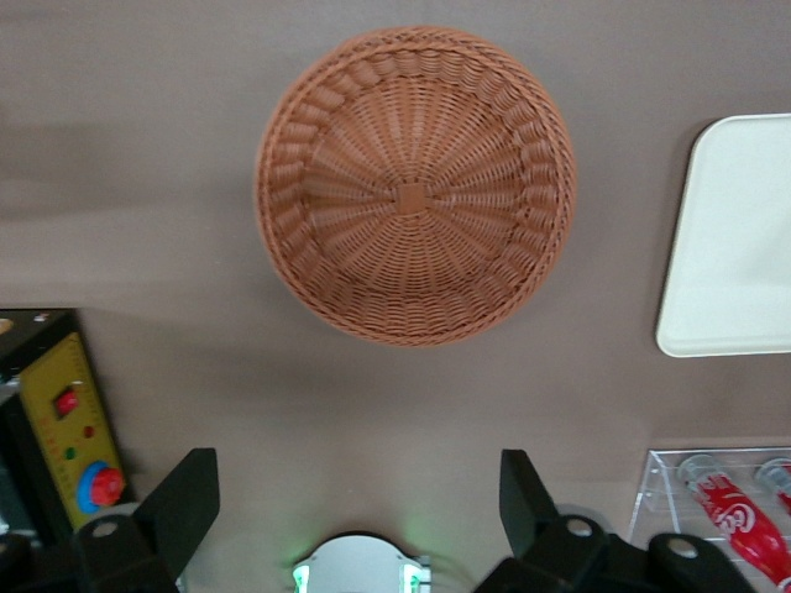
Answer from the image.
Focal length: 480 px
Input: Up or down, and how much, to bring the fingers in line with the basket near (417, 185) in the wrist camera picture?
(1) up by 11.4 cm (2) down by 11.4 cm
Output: (1) up by 11.4 cm
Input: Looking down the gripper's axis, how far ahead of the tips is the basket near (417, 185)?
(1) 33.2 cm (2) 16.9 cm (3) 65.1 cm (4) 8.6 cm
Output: (1) 33.2 cm
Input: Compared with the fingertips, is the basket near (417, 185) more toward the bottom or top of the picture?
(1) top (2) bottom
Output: (1) top
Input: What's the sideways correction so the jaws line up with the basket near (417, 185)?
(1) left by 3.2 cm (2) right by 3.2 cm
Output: (2) right by 3.2 cm
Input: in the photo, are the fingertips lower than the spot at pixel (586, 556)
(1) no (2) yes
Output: (1) no
